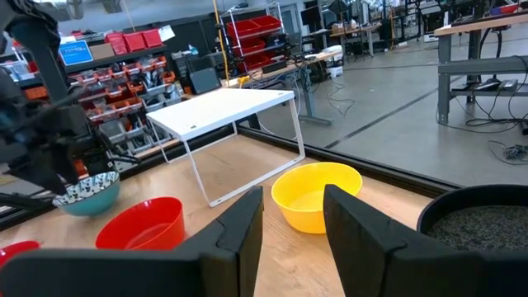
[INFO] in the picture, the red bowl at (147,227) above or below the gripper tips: below
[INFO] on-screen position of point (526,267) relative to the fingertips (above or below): below
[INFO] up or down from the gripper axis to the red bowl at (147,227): down
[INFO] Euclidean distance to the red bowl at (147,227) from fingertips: 38.8 cm
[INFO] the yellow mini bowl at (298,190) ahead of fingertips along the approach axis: 26.2 cm
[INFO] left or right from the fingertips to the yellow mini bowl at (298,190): right
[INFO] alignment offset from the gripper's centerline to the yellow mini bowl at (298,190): 3.9 cm to the right and 14.3 cm down
